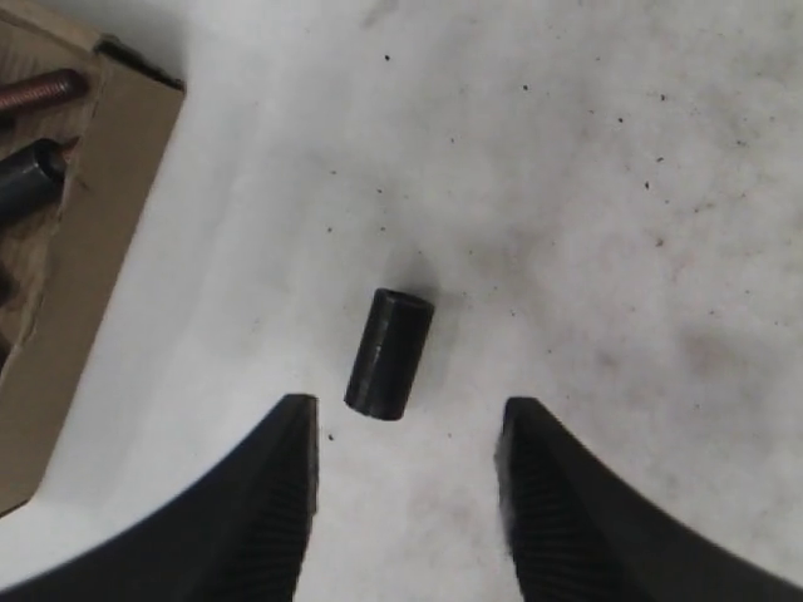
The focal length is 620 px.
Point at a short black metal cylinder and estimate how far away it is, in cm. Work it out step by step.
Pixel: (390, 355)
Edge pixels: (370, 417), (407, 294)
Size in pixels = √((407 - 370)² + (417 - 294)²) = 128 px
Actual size ≈ 3.6 cm
Distance from the camera = focal length · actual size / size in pixels = 620 · 3.6 / 128 = 17.4 cm
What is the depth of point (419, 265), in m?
0.185
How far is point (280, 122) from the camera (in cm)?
19.1
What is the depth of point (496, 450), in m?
0.184
